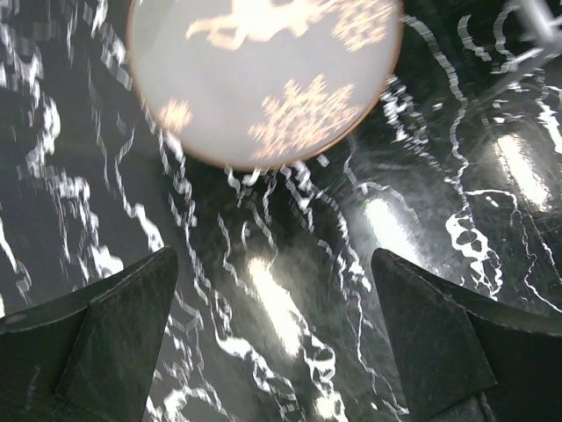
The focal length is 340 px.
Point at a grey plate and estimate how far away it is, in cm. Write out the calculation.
Position in the image: (258, 83)
Edges: (135, 84), (385, 84)
Size in the image = 385 - 135 = 250 px
True size ≈ 19.8 cm
Distance from the camera = focal length × true size / size in the image = 340 × 19.8 / 250 = 26.9 cm
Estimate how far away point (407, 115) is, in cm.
28.2
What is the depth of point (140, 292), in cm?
10.8
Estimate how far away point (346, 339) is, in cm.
29.3
